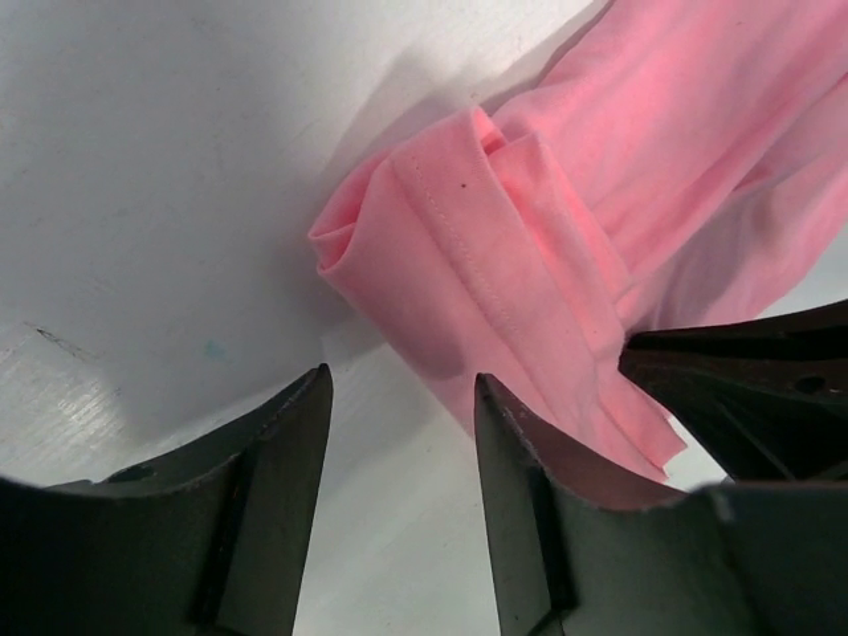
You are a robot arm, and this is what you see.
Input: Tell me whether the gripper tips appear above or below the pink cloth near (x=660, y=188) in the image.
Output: below
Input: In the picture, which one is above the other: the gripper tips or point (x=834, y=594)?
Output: the gripper tips
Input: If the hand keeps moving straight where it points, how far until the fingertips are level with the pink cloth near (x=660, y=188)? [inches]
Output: 3.6 inches
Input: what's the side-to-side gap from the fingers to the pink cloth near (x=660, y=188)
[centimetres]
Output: 9.9 centimetres to the right
